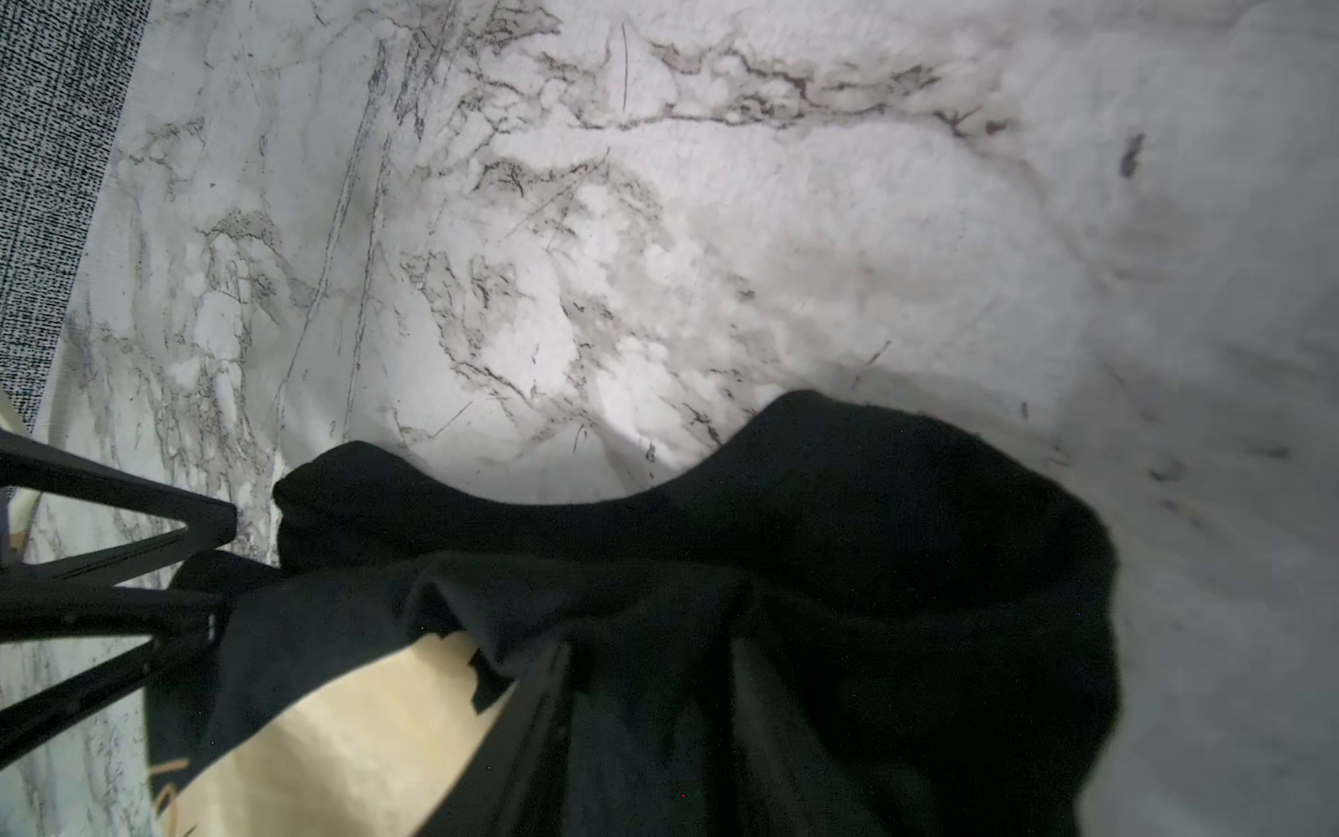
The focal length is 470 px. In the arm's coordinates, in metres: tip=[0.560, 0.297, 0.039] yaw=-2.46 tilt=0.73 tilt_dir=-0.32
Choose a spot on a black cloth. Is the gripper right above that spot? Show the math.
Black cloth: at (858, 542)
Where the gripper would land: (656, 675)
Offset right in the image ~ 0.039 m
Offset up in the image ~ 0.025 m
Image right, in the arm's axes = (cos(yaw), sin(yaw)) = (cos(-2.46), sin(-2.46)) = (-0.777, -0.630)
Image up, in the arm's axes = (-sin(yaw), cos(yaw)) = (0.630, -0.777)
Move = offset right * image right + offset up * image up = 0.039 * (-0.777, -0.630) + 0.025 * (0.630, -0.777) = (-0.015, -0.044) m
New position = tip + move = (0.560, 0.297) + (-0.015, -0.044) = (0.545, 0.253) m
Length of the move = sqrt((-0.015)**2 + (-0.044)**2) = 0.046 m
Lined up (within 0.02 m)? 0.046 >= 0.02, so no
